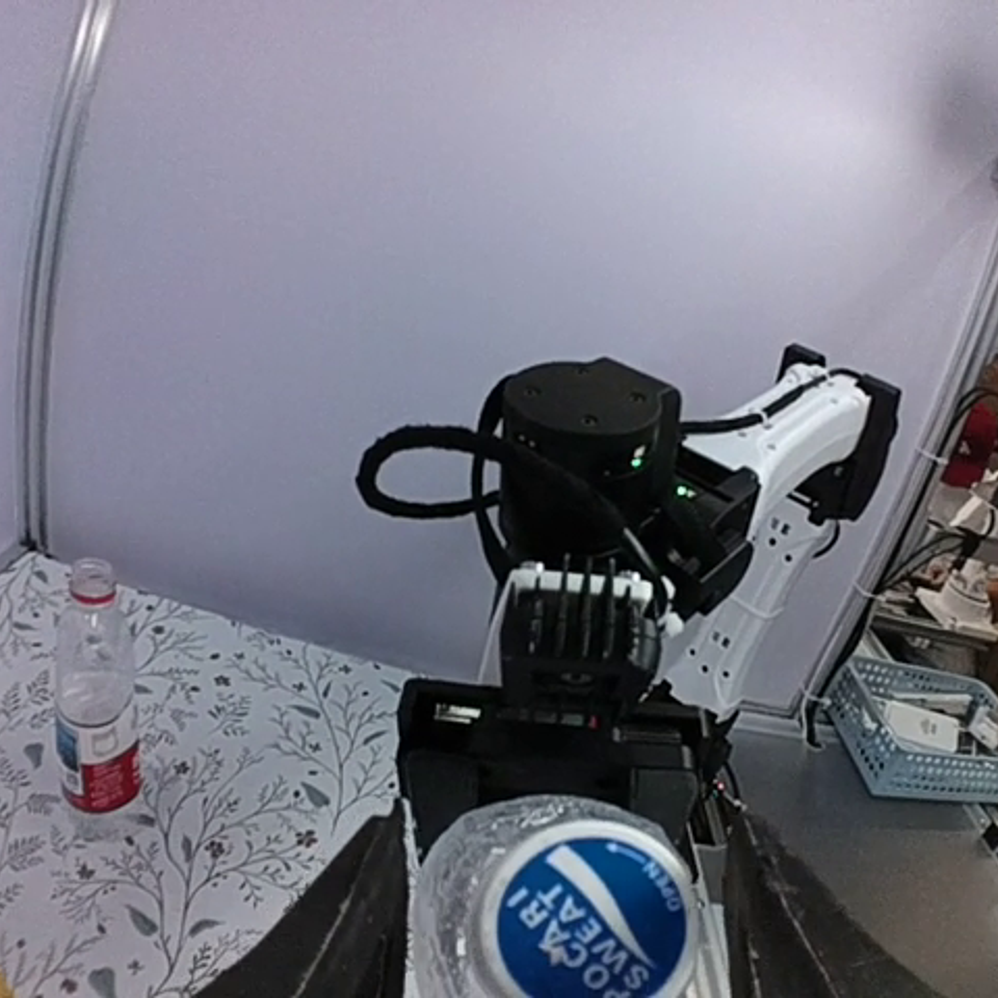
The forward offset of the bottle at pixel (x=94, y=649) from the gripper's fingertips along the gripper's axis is two hundred thirty-one millimetres.
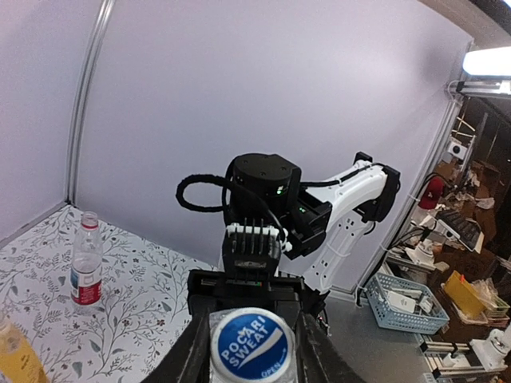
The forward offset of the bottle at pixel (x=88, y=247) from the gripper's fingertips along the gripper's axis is two hundred fifty-four millimetres.
